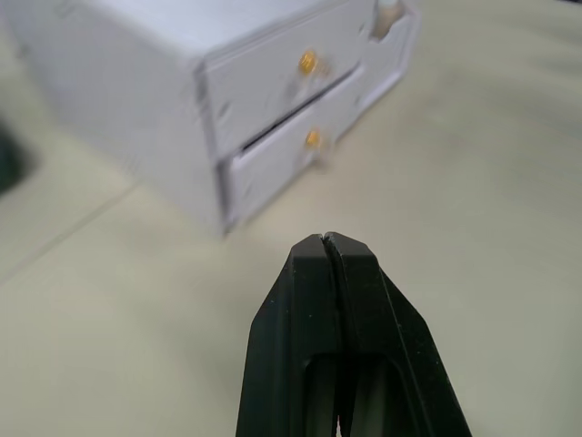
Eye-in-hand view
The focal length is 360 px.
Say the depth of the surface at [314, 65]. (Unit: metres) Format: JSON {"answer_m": 0.205}
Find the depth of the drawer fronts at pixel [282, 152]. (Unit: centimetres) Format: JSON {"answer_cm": 23.1}
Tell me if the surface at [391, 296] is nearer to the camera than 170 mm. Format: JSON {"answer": true}
